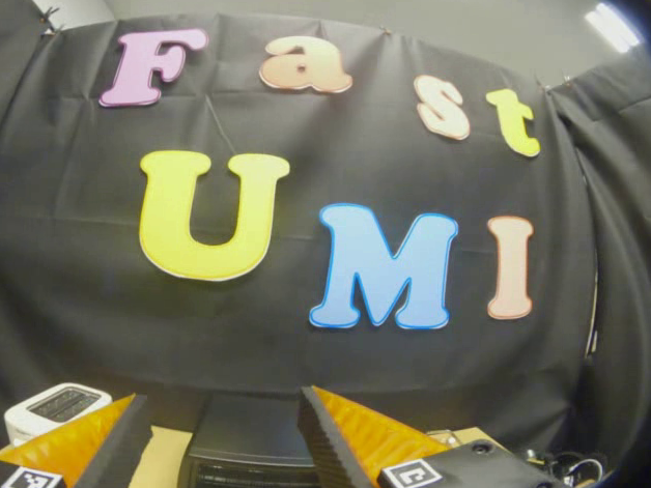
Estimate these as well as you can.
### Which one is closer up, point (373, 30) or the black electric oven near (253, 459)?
The black electric oven near (253, 459).

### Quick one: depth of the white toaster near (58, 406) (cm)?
37.2 centimeters.

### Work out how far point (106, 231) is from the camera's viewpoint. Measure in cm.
62.8 centimeters.

